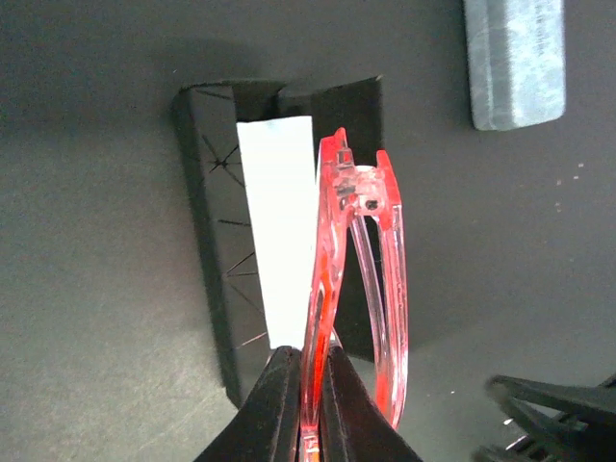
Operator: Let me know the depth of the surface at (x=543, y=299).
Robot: approx. 14.4 inches
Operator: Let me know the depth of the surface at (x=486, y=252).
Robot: approx. 12.4 inches
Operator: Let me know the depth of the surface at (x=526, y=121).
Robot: approx. 10.4 inches
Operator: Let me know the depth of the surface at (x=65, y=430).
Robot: approx. 7.0 inches
